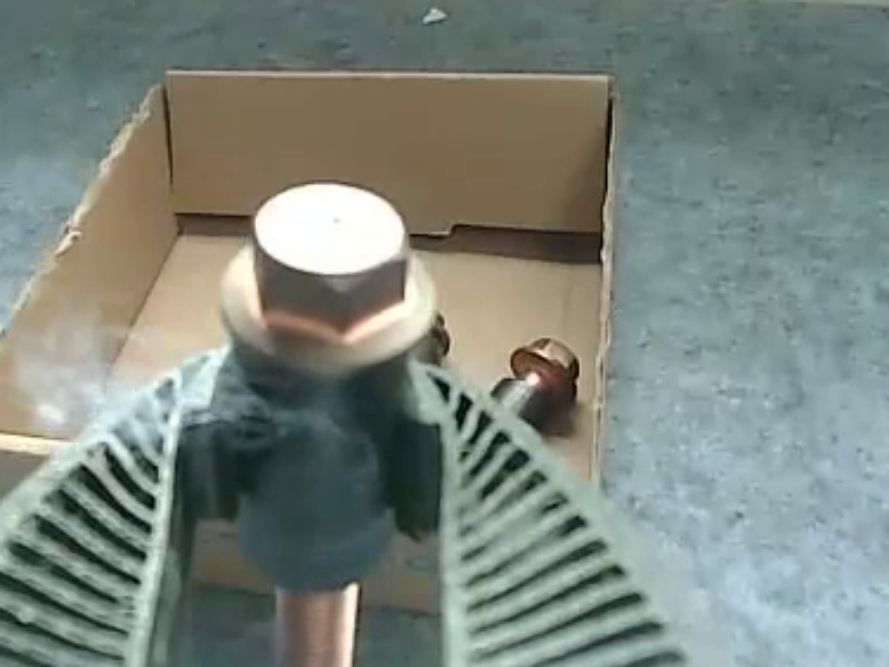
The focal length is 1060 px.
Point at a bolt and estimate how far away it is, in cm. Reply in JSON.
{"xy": [544, 389], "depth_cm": 28.7}
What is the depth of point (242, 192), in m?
0.369
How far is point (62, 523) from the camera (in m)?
0.089
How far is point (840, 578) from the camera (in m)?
0.254
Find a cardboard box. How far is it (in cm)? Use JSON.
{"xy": [497, 164], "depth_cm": 34.3}
